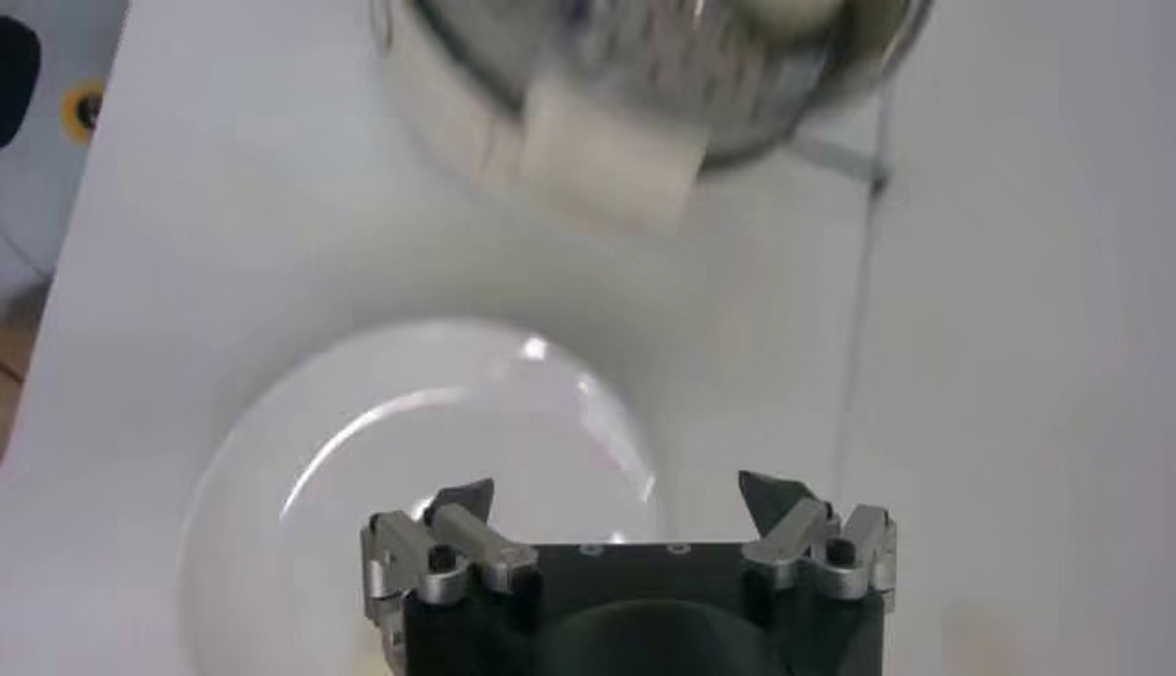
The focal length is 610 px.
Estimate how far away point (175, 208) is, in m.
0.371
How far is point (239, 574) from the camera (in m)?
0.366
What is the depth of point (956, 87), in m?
0.530
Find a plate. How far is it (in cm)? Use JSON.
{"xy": [438, 405], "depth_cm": 41.3}
